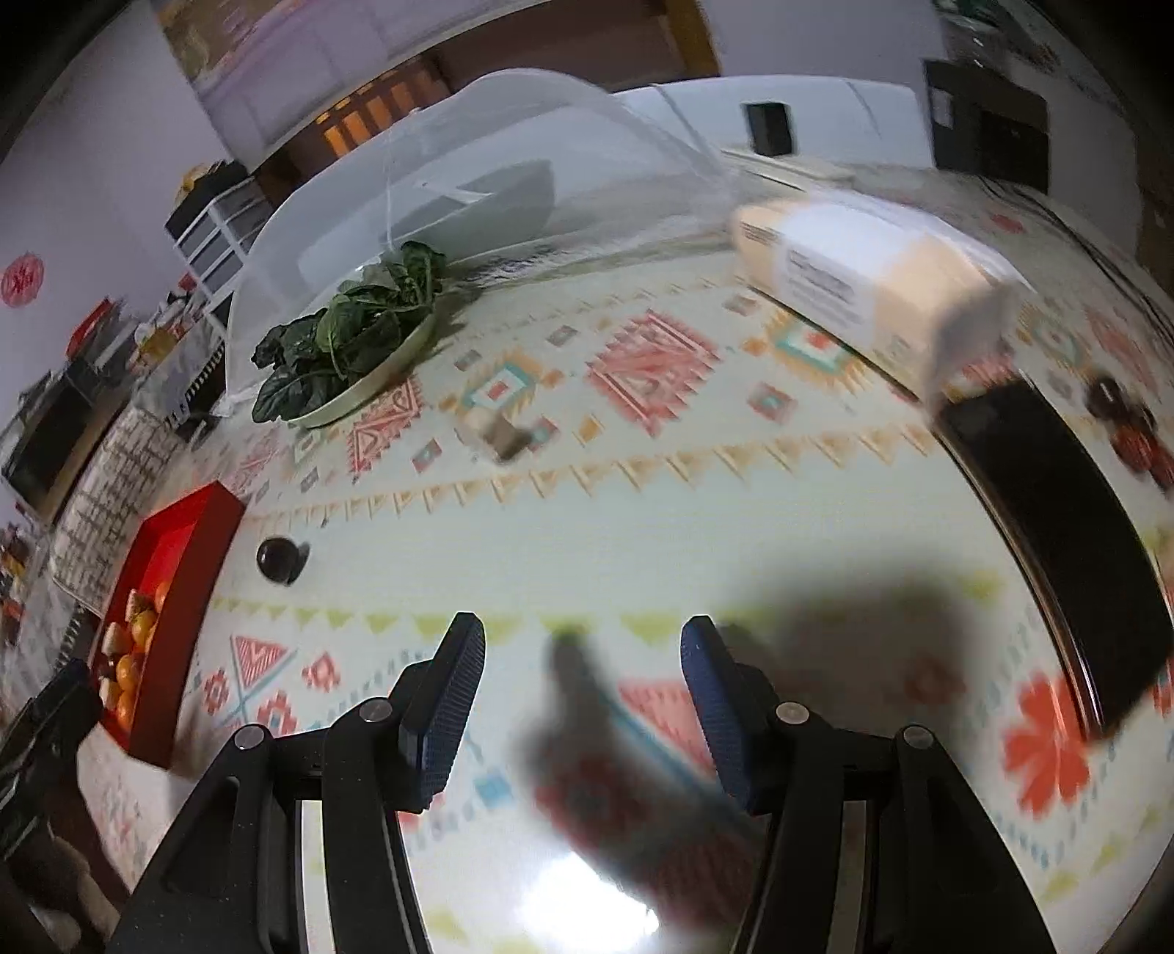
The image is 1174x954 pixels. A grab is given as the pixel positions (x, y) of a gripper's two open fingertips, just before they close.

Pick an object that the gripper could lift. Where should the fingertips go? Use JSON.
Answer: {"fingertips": [[459, 468], [532, 418]]}

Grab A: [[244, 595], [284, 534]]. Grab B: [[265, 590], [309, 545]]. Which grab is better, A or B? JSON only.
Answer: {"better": "B", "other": "misses"}

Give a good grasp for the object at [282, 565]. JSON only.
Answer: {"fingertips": [[266, 600], [306, 531]]}

